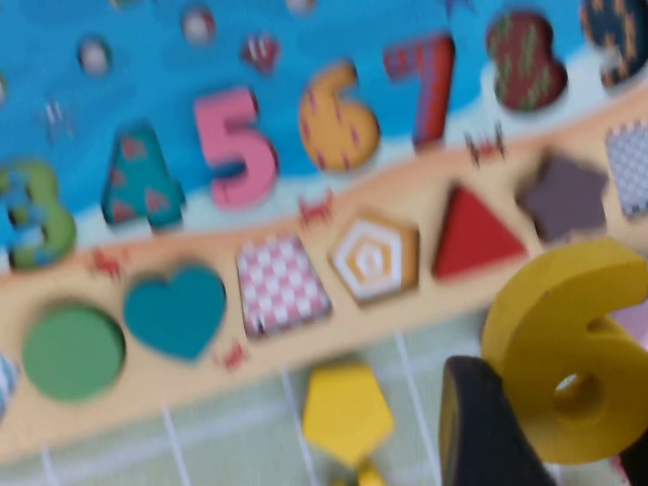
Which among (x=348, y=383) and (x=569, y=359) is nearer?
(x=569, y=359)

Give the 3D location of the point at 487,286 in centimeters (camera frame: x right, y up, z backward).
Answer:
(6.1, -1.4, -23.5)

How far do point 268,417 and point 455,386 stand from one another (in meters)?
0.150

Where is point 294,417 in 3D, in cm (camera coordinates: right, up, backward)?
(-1.2, -6.6, -24.0)

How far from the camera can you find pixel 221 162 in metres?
0.222

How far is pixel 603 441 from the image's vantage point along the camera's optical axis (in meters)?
0.108

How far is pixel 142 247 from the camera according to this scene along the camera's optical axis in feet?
0.750

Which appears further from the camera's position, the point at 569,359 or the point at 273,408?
the point at 273,408

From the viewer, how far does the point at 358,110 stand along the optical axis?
8.98 inches

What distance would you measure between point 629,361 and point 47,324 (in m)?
0.194

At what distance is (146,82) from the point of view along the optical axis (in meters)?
0.221

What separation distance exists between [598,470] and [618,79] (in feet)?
0.501

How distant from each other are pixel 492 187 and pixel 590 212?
38mm

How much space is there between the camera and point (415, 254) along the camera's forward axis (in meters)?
0.234

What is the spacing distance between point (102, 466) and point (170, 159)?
119 mm

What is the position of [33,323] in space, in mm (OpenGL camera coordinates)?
(-108, -28, -229)

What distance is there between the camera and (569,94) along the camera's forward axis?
9.24 inches

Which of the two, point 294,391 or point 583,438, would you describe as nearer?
point 583,438

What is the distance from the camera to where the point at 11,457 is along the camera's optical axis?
0.232 m

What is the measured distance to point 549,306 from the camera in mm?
97

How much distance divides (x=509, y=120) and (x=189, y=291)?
0.444 feet
